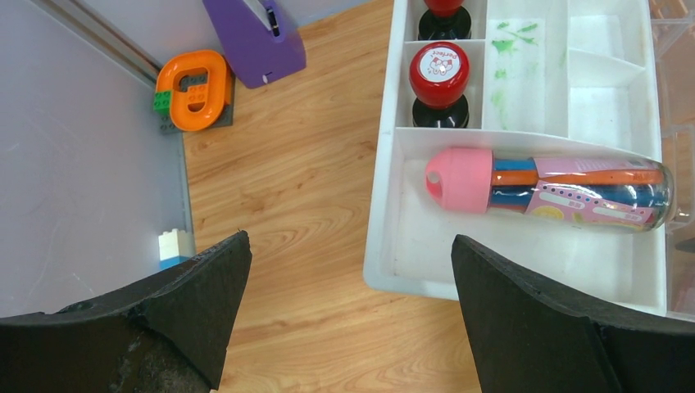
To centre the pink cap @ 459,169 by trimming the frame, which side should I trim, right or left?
left
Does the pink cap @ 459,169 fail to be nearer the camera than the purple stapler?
no
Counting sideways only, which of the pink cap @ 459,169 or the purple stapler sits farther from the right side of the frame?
the purple stapler
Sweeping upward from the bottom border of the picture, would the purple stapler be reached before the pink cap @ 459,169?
no
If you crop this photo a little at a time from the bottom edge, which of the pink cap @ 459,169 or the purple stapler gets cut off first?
the pink cap
